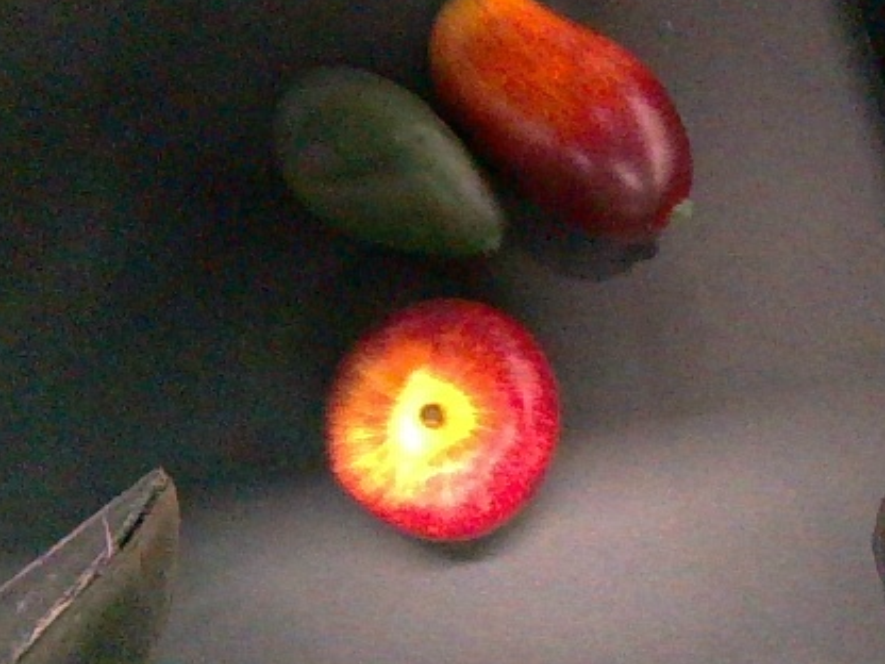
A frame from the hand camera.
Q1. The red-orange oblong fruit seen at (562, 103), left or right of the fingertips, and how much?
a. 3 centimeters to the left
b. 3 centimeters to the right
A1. b.

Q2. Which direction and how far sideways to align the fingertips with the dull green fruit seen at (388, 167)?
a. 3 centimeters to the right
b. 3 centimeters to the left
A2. b.

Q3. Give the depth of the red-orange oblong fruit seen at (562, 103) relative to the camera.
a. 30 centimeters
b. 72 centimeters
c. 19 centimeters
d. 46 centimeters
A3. a.

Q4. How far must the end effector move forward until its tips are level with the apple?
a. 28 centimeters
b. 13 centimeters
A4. b.

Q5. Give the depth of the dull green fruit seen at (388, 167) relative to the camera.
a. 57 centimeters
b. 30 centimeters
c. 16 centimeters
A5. b.

